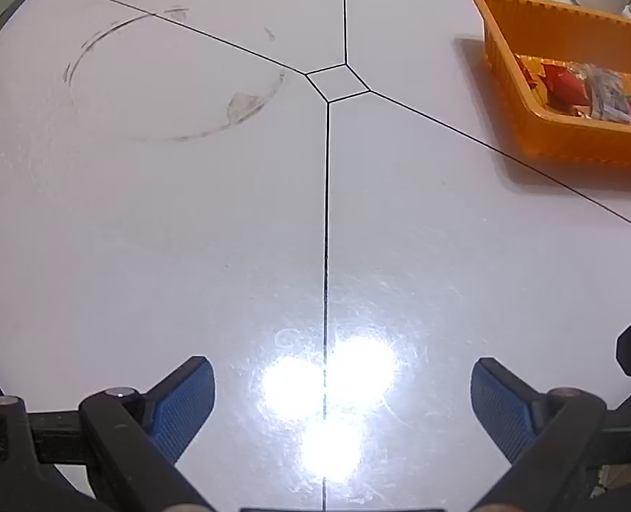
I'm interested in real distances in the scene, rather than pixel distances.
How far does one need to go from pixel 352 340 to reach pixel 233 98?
245 mm

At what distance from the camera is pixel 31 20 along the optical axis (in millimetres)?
515

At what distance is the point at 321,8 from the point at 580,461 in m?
0.57

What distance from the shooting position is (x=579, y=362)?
0.34m

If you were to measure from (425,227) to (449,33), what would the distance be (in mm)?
283

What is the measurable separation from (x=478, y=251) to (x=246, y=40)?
0.31 m

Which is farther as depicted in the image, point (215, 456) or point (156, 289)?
point (156, 289)

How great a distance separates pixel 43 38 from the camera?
49.3 cm

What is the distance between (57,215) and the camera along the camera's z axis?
37.0cm

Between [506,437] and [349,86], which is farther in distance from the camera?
[349,86]

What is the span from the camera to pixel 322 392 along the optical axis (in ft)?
1.03

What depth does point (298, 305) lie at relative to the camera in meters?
0.35

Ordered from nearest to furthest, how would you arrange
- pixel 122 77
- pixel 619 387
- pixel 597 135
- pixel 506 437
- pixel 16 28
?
pixel 506 437 → pixel 619 387 → pixel 597 135 → pixel 122 77 → pixel 16 28

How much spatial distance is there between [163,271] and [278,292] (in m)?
0.08

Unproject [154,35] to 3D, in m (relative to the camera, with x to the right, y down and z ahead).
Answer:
(-0.170, -0.227, 0.502)

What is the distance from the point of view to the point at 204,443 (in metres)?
0.29

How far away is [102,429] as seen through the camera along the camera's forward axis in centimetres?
8.4

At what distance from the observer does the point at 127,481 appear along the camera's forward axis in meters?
0.07

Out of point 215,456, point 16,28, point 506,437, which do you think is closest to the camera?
point 506,437

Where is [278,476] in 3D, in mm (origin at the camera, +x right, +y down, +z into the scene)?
(-22, 126, 285)

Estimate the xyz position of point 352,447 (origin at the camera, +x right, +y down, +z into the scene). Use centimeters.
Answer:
(2.1, 11.3, 29.8)

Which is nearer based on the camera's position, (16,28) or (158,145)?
(158,145)

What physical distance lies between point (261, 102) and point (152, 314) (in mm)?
216
